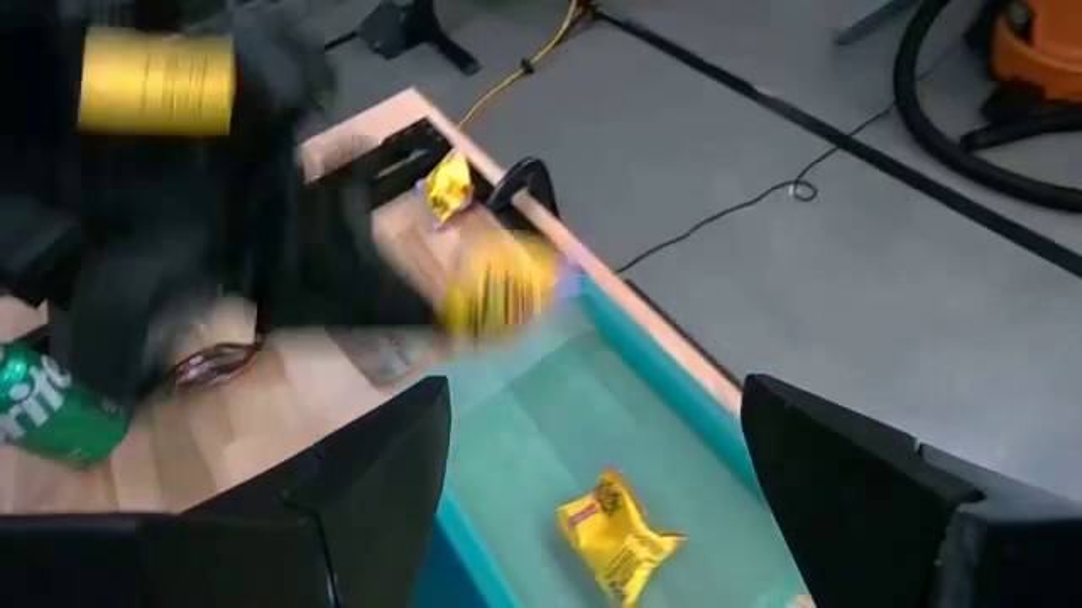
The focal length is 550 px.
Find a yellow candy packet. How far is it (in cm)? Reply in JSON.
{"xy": [621, 548], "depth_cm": 35.1}
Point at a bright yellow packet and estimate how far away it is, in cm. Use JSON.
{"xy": [494, 311], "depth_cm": 23.8}
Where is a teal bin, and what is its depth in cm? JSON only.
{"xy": [577, 402], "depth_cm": 43.9}
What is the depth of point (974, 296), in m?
1.390
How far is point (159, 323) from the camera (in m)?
0.155
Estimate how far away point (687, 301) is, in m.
1.501
